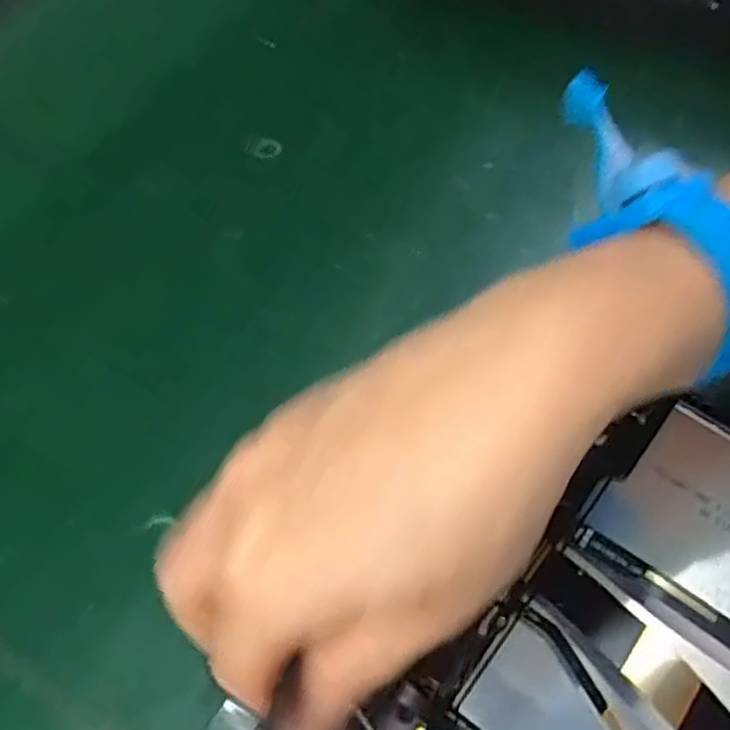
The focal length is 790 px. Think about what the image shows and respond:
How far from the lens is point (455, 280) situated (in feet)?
0.999

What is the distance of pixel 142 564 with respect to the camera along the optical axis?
261 millimetres

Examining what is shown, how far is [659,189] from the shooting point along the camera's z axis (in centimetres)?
17.4

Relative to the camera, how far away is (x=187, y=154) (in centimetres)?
160.4

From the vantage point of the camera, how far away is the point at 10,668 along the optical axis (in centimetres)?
24.8

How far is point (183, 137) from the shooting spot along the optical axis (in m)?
1.578

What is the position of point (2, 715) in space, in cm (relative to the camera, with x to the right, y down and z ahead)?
(-10.2, 9.8, 24.3)

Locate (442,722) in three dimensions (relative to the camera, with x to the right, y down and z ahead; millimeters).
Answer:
(21, 90, 208)

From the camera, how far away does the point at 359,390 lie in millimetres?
158

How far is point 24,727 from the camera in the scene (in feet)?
0.793

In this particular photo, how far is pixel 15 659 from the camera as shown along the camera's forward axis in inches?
9.78

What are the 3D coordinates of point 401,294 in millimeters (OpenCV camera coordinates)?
(15, -29, 305)
